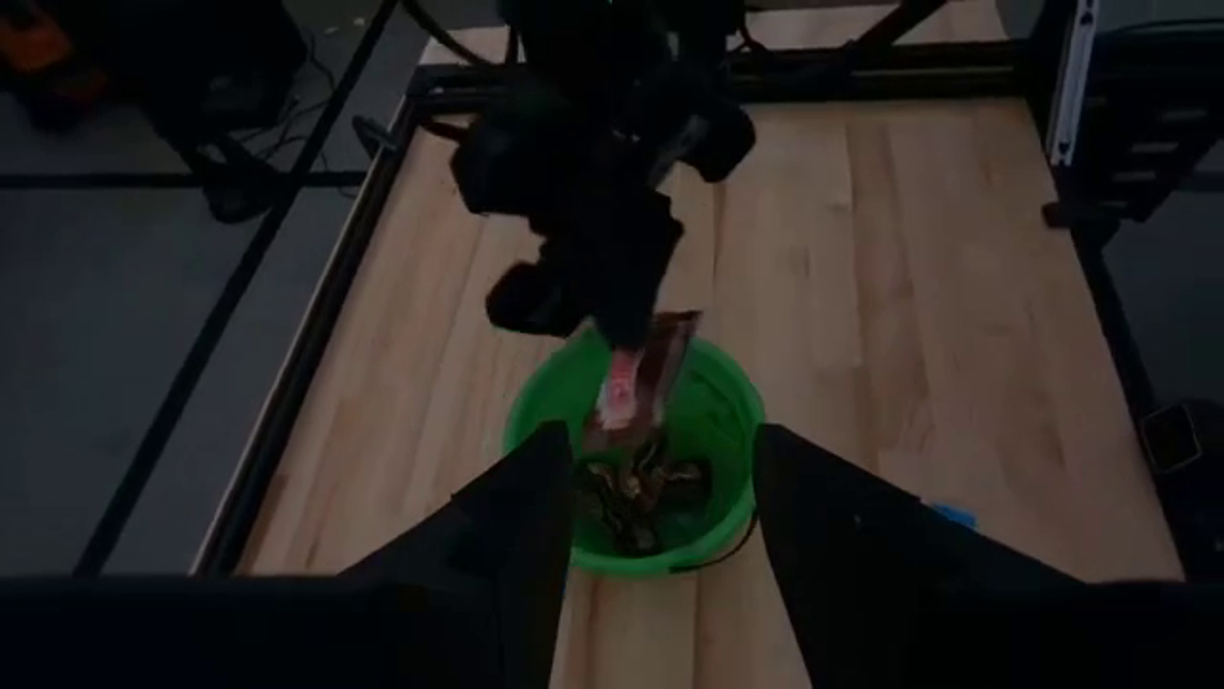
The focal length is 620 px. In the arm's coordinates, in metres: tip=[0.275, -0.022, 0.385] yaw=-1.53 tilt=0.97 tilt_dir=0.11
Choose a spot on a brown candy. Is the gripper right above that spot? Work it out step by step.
Brown candy: pixel (647, 374)
Going straight down, the gripper lands: below the picture
Error right in the picture ≈ -0.012 m
Error up in the picture ≈ 0.108 m
Picture right, in the arm's axes = (cos(yaw), sin(yaw)) = (cos(-1.53), sin(-1.53)) = (0.041, -0.999)
Picture up, in the arm's axes = (-sin(yaw), cos(yaw)) = (0.999, 0.041)
Move = error right × picture right + error up × picture up = -0.012 × (0.041, -0.999) + 0.108 × (0.999, 0.041) = (0.107, 0.016) m
New position = tip + move = (0.275, -0.022) + (0.107, 0.016) = (0.382, -0.006) m
Length of the move = √(0.107² + 0.016²) = 0.108 m
Lined up (within 0.02 m)? 0.108 ≥ 0.02, so no
